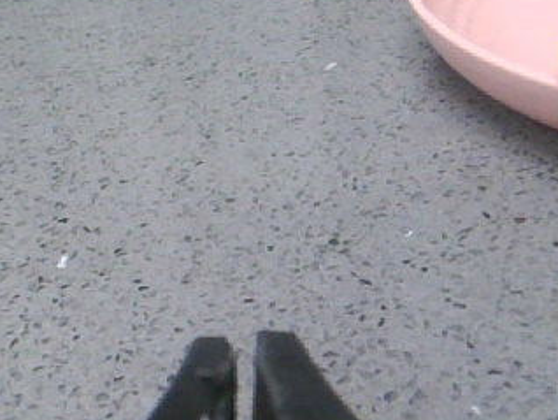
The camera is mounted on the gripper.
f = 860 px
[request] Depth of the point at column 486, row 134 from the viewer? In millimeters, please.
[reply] 252 millimeters
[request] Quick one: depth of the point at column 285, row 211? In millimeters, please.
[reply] 229 millimeters
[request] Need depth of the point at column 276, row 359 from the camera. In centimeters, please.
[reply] 10.4 centimeters
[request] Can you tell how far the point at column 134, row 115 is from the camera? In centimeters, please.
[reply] 28.0 centimeters
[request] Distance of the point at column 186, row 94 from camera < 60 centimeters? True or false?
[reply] true
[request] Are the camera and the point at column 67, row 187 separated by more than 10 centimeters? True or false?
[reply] true
